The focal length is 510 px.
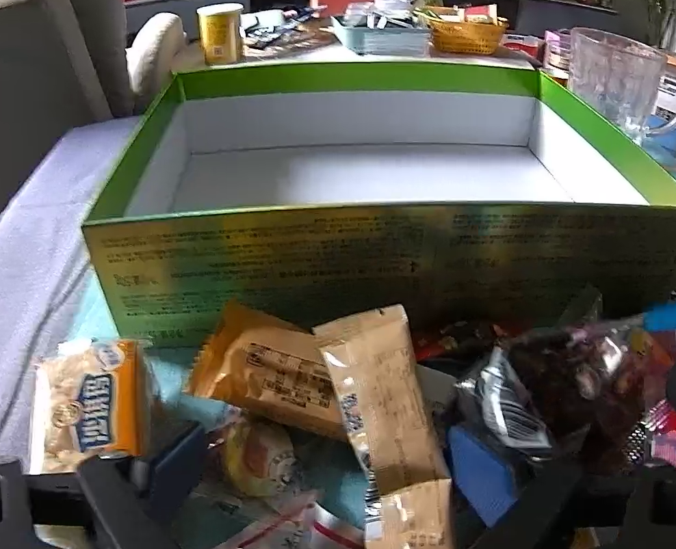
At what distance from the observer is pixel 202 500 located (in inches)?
6.08

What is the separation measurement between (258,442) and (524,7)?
280.2cm

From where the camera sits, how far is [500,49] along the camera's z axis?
1.076 m

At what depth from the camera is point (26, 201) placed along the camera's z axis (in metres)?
0.337

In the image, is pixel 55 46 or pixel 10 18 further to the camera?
pixel 55 46

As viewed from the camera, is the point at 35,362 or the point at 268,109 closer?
the point at 35,362

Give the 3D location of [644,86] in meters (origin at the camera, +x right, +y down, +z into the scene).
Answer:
(0.251, -0.158, 0.346)

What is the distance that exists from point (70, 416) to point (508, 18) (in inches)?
110.22

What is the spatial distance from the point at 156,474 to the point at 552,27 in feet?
9.685

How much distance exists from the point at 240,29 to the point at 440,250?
0.895 meters

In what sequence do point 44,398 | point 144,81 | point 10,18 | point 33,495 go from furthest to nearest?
point 144,81, point 10,18, point 44,398, point 33,495

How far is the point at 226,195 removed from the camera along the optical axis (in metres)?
0.328

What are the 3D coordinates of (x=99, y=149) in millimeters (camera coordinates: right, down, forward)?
(-205, -111, 402)

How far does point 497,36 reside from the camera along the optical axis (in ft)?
3.243

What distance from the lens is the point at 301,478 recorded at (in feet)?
0.542

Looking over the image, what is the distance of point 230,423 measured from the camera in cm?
17.2

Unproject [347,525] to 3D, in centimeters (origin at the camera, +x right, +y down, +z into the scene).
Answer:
(0.3, 7.7, 14.5)

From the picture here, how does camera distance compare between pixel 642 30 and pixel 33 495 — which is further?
pixel 642 30

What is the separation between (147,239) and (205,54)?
2.915ft

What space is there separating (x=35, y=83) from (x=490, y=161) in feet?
1.674

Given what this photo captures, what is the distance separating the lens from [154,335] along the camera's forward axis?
218 millimetres

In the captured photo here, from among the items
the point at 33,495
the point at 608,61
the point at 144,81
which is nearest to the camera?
the point at 33,495

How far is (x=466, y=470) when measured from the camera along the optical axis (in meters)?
0.119
